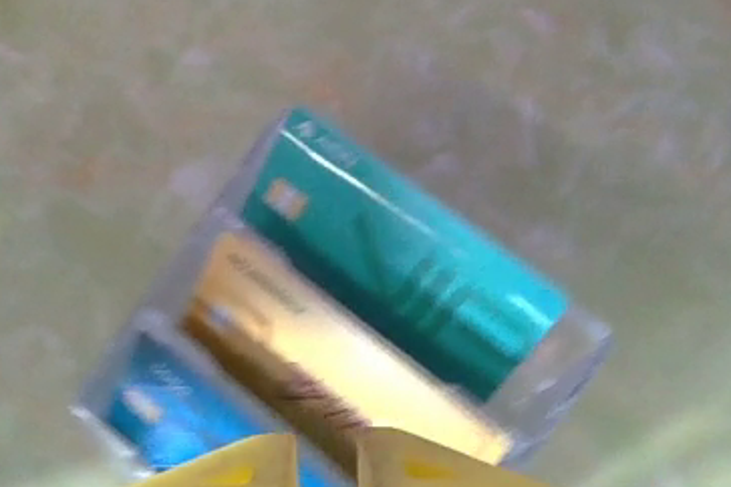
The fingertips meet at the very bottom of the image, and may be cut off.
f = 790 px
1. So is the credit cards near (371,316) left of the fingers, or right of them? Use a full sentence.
The lateral correction needed for the credit cards near (371,316) is to the right.
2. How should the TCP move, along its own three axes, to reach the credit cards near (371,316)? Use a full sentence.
The fingertips will meet the credit cards near (371,316) after a gripper-frame move of 1.4 cm to the right, 5.7 cm down and 10.9 cm forward.
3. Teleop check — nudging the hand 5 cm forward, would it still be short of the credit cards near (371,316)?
Yes
